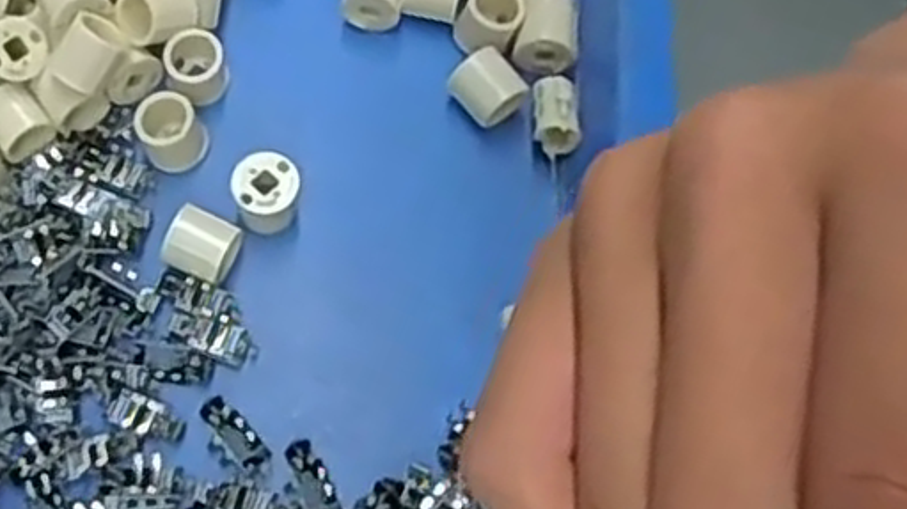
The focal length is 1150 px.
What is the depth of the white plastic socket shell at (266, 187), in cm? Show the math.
Opposite edges: (265, 150), (265, 235)
Actual span ~ 2.6 cm
Apparent span = 235 - 150 = 85 px
Distance from the camera = focal length * actual span / apparent span = 1150 * 2.6 / 85 = 35.2 cm
